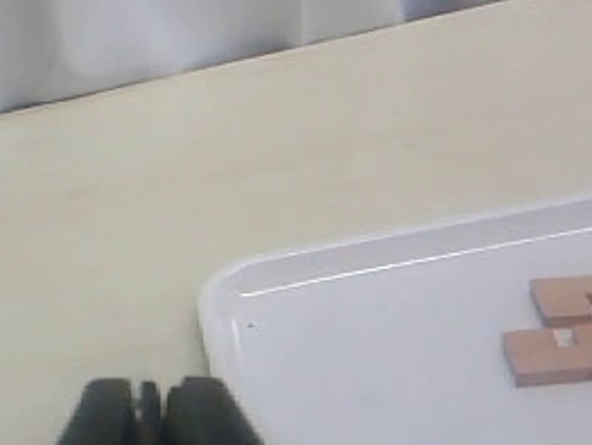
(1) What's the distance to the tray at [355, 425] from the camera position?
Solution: 15.7 in
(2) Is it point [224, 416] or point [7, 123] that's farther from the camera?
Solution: point [7, 123]
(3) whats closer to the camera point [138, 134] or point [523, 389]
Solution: point [523, 389]
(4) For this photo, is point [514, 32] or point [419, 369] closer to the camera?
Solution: point [419, 369]
